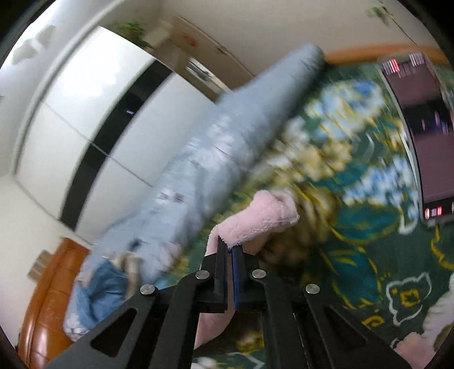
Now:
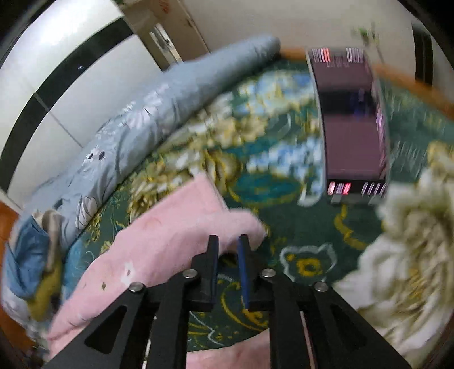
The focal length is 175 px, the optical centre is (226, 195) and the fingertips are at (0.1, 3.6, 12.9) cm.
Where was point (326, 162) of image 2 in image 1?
[421, 185]
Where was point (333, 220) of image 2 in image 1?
[429, 245]
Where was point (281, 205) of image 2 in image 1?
[383, 239]
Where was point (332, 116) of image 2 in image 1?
[419, 133]
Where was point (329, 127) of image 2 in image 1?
[418, 145]
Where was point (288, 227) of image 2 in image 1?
[392, 261]
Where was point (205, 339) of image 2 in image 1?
out of view
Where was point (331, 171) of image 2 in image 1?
[428, 195]
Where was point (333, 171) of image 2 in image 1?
[427, 194]
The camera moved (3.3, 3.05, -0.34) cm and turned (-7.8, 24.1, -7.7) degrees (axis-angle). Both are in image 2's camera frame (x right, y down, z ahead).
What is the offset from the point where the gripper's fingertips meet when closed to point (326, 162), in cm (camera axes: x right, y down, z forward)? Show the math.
In image 1: (421, 185)
Lens distortion: too large to triangulate
Depth ≈ 15.1 cm
Right of the camera ≈ 9.9 cm
Down from the camera ≈ -3.3 cm
From the fingertips = (right, down, depth) − fingertips = (9.9, -3.3, 15.1) − (0.1, 3.6, 12.9) = (9.8, -6.9, 2.2) cm
Between the fingers? no
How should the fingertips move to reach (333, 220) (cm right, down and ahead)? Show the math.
In image 1: (429, 245)
Lens distortion: too large to triangulate
Depth ≈ 15.1 cm
Right of the camera ≈ 10.7 cm
Down from the camera ≈ 2.5 cm
From the fingertips = (right, down, depth) − fingertips = (10.7, 2.5, 15.1) − (0.1, 3.6, 12.9) = (10.6, -1.1, 2.2) cm
Between the fingers? no
